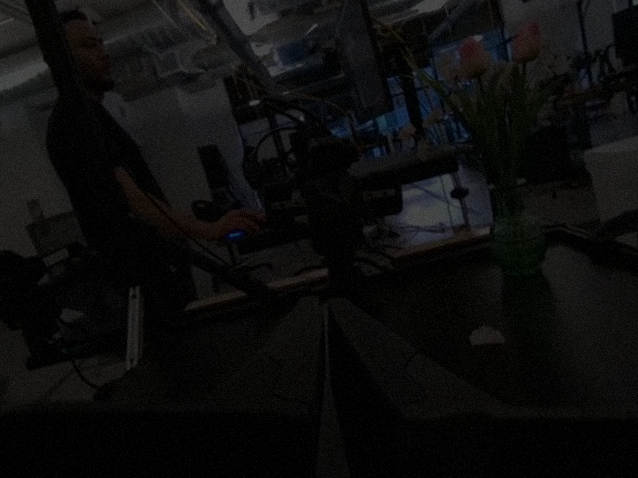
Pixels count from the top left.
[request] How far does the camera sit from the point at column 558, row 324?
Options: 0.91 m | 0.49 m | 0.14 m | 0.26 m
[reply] 0.49 m
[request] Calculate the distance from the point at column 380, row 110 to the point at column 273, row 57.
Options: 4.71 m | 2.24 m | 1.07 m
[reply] 4.71 m
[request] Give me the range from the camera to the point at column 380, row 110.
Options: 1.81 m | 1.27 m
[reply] 1.27 m
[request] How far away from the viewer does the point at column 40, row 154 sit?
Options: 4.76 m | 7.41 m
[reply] 4.76 m
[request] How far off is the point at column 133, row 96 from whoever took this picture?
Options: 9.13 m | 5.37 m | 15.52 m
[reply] 5.37 m
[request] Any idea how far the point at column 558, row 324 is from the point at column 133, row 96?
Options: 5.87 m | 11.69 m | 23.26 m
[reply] 5.87 m
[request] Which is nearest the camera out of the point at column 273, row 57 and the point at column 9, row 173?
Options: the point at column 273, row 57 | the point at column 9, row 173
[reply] the point at column 9, row 173
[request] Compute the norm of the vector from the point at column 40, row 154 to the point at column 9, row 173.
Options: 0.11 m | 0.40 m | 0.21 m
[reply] 0.40 m
